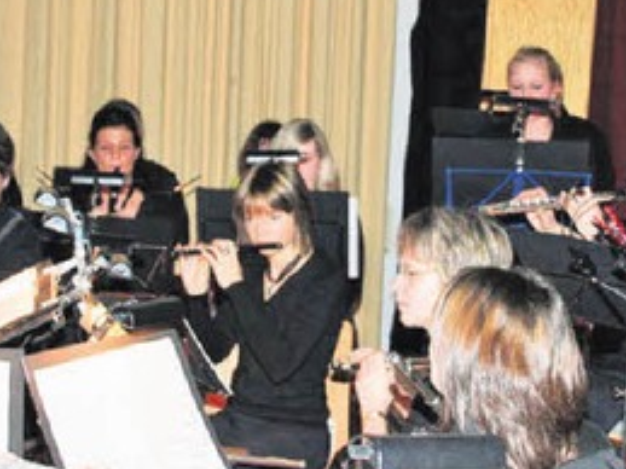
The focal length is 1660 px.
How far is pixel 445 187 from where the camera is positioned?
5691mm

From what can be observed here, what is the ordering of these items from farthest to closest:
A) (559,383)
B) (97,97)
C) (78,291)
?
1. (97,97)
2. (78,291)
3. (559,383)

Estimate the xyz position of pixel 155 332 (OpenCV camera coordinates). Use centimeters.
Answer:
(-33, 21, 349)

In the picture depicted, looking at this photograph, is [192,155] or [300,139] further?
[192,155]

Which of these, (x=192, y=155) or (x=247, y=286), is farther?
(x=192, y=155)

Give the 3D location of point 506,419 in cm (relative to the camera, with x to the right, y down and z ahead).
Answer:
(33, 32, 284)

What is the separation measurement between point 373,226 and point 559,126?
5.92 feet

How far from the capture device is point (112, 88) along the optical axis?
26.2ft

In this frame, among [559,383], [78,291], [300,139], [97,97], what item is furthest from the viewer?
[97,97]

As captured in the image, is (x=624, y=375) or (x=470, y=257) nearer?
(x=470, y=257)

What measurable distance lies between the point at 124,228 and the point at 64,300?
5.83 ft

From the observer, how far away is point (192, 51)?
805 cm

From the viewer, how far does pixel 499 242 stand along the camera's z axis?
13.5ft

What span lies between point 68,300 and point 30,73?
424 centimetres

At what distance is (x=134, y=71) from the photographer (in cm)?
799

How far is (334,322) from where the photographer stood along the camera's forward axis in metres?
4.98

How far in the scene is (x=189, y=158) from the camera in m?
8.09

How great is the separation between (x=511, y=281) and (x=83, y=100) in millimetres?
5254

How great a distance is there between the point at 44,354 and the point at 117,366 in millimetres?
166

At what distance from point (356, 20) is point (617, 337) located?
2799 mm

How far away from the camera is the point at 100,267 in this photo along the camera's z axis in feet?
13.1

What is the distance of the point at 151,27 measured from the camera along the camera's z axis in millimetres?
8003

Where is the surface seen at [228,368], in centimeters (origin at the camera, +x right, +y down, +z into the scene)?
(-27, 42, 524)
